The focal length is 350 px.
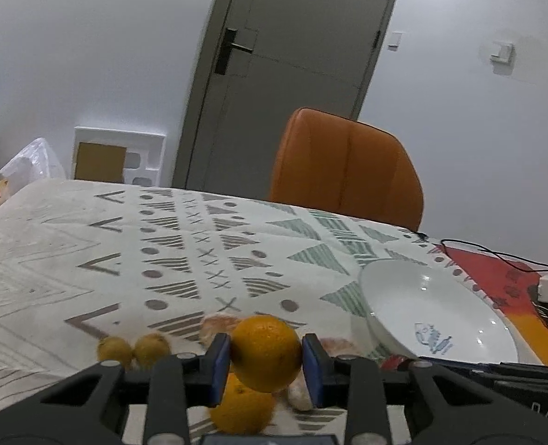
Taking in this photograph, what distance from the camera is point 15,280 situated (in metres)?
0.240

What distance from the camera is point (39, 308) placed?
22.2 cm

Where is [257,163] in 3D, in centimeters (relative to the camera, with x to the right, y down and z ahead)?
(-8.7, -30.6, 178.9)

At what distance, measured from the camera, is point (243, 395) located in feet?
0.603

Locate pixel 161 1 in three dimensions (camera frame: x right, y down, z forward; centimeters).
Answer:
(-50.8, -104.6, 131.0)

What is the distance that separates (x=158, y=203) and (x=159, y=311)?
0.743 feet

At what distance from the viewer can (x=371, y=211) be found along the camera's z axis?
0.930m

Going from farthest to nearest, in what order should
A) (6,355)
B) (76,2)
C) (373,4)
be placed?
(373,4)
(76,2)
(6,355)

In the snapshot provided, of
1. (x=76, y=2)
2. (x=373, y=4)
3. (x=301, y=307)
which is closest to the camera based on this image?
(x=301, y=307)

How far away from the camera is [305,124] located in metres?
0.791

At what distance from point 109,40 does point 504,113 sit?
164.7 cm

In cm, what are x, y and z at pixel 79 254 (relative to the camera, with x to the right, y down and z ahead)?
(-19.3, 2.8, 30.4)

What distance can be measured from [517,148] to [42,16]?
6.640 ft

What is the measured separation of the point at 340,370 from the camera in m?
0.103

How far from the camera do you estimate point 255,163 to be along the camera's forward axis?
5.863 feet

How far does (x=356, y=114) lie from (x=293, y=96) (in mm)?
379

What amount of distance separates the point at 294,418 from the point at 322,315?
0.125 m

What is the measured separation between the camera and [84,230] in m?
0.346

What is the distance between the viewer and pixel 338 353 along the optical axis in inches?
10.56

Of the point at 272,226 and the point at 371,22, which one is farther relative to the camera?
the point at 371,22

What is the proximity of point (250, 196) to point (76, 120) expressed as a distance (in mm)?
999

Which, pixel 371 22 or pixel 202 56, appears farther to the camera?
pixel 371 22

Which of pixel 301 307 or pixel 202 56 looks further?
pixel 202 56
